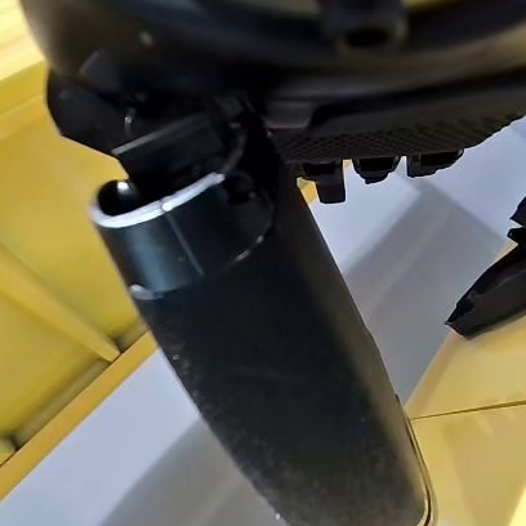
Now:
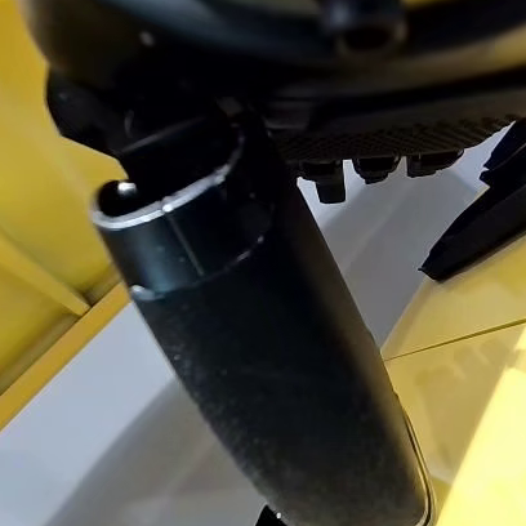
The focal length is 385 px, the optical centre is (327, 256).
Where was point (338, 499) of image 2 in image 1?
on the gripper
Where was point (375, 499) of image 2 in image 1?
on the gripper
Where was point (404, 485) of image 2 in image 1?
on the gripper
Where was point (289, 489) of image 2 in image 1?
on the gripper
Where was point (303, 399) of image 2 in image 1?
on the gripper
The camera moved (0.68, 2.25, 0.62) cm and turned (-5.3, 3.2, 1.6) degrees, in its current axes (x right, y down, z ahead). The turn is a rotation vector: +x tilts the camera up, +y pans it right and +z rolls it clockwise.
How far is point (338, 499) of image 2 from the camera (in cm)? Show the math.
Same point in image 1: it moves with the camera, so can't triangulate
Estimated depth ≈ 7.7 cm
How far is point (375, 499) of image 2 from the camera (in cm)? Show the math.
Same point in image 1: it moves with the camera, so can't triangulate
Estimated depth ≈ 8.0 cm
